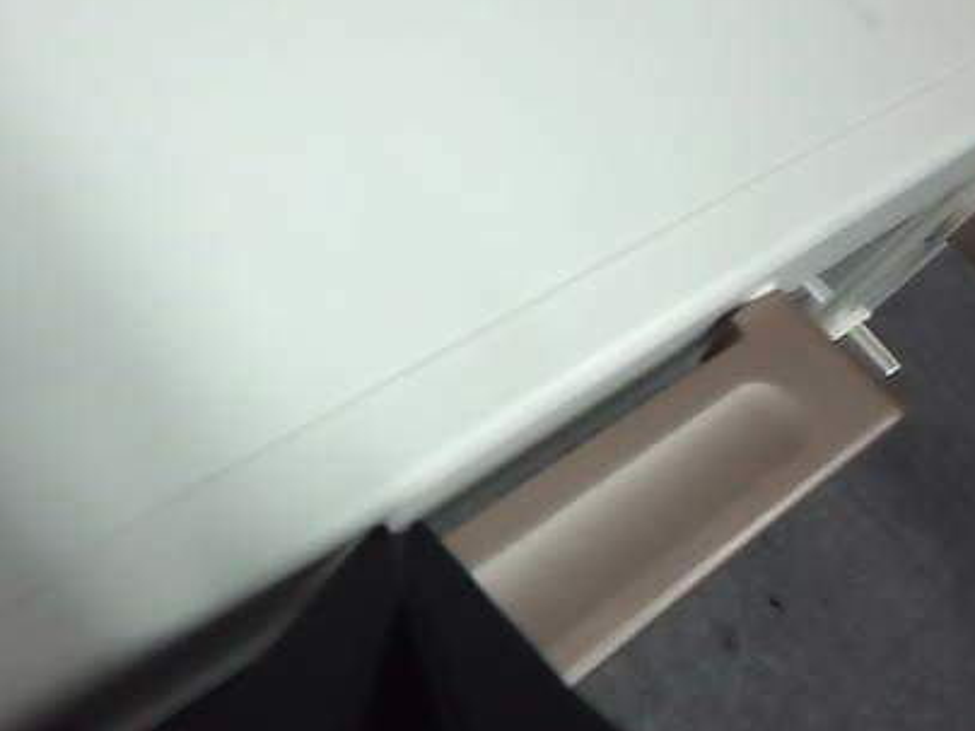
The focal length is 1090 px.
Where does the handle near 674,493 sit, left or right, with respect to the gripper? Right.
The handle near 674,493: still ahead of the fingertips after they advance 3.8 cm in the direction they face? Write 1 for yes and 0 for no. 0
